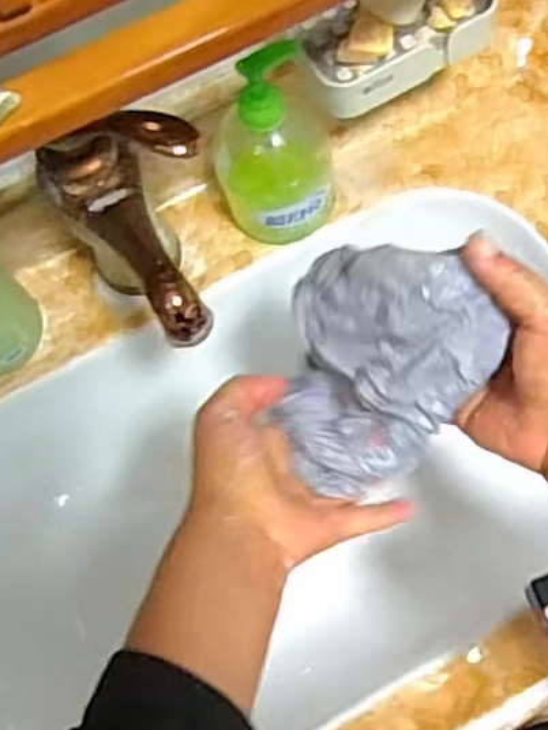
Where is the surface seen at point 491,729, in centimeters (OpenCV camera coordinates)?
(13.0, 21.8, 49.2)

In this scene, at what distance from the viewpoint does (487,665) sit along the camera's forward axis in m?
0.526

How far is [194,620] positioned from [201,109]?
1.305ft

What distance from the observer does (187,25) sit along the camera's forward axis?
0.402 meters

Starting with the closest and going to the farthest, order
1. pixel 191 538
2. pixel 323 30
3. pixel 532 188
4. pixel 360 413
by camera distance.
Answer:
pixel 191 538
pixel 360 413
pixel 323 30
pixel 532 188

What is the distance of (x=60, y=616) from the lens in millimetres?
654

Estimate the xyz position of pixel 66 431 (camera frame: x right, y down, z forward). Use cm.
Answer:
(-16.2, 5.2, 67.0)

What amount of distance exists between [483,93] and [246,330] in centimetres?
28.1

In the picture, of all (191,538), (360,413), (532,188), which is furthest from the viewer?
(532,188)

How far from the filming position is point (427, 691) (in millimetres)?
528

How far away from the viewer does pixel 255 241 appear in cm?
67.1

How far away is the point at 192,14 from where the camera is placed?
401 mm

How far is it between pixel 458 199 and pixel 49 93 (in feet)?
1.214

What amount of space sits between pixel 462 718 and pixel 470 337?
251mm

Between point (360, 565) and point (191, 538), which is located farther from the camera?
point (360, 565)

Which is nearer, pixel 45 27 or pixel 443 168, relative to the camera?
pixel 45 27

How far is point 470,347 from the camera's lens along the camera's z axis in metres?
0.413

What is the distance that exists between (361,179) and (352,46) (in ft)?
0.463

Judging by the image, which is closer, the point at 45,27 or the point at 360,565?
the point at 45,27

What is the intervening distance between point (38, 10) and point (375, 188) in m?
0.333

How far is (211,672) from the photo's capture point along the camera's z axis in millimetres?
373

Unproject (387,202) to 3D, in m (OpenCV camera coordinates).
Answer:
(0.093, -0.132, 0.674)

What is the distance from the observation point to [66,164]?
0.520m
